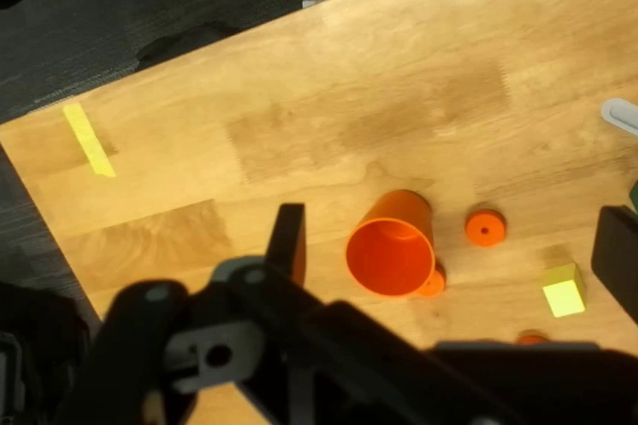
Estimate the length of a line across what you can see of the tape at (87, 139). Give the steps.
True span ~ 8.6 cm
Edge pixels: (70, 104), (107, 177)
Span in pixels = sqrt((107 - 70)**2 + (177 - 104)**2) = 82 px
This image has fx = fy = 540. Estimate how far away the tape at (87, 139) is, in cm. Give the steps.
Distance from the camera = focal length * true span / span in pixels = 540 * 8.6 / 82 = 56.6 cm
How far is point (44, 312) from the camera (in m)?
1.631
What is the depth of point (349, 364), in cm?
8.3
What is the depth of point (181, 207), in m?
0.590
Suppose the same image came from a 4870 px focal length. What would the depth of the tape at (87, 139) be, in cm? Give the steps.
Distance from the camera = focal length * true span / span in pixels = 4870 * 8.6 / 82 = 510.8 cm
